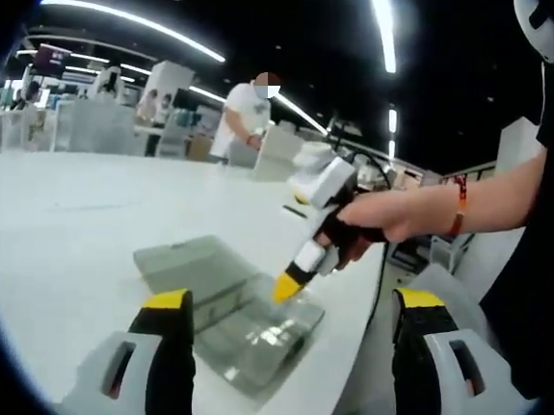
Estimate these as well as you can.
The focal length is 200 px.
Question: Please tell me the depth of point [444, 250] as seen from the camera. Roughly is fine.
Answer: 1.8 m

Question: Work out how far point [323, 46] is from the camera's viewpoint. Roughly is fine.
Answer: 2.4 m

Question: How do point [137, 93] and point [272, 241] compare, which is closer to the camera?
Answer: point [272, 241]

